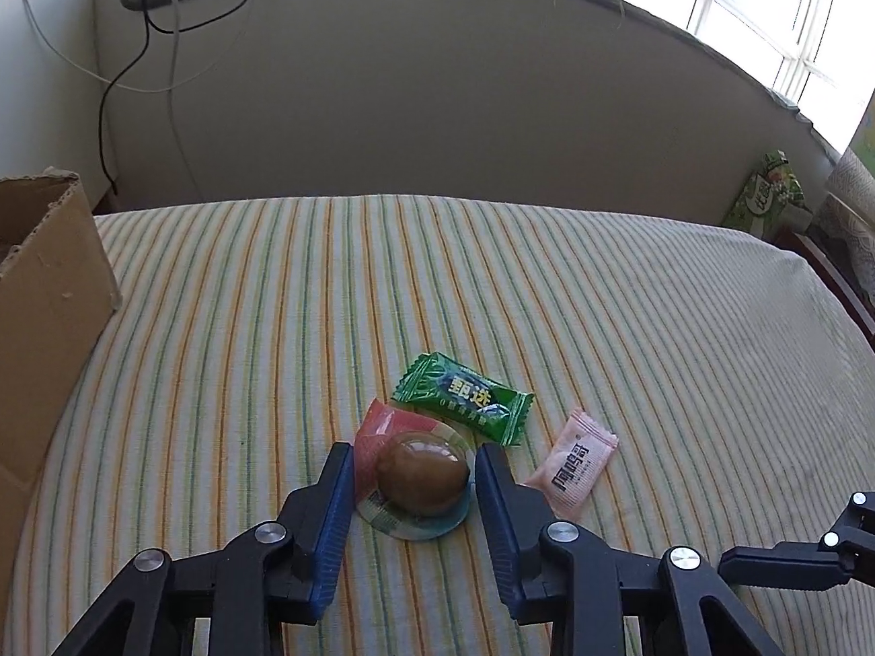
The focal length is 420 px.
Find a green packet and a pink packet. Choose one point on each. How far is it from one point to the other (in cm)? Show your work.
Green packet: pixel (462, 397), depth ≈ 14.0 cm
Pink packet: pixel (572, 470), depth ≈ 12.9 cm
Difference in the image plane ≈ 4.4 cm
Depth difference = 14.0 - 12.9 = 1.1 cm
Distance = sqrt(difference in the image plane^2 + depth difference^2) = sqrt(4.4^2 + 1.1^2) = 4.5 cm
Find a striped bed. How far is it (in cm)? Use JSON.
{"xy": [626, 304], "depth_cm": 19.8}
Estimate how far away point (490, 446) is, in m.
0.114
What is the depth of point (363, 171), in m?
0.524
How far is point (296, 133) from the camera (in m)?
0.462
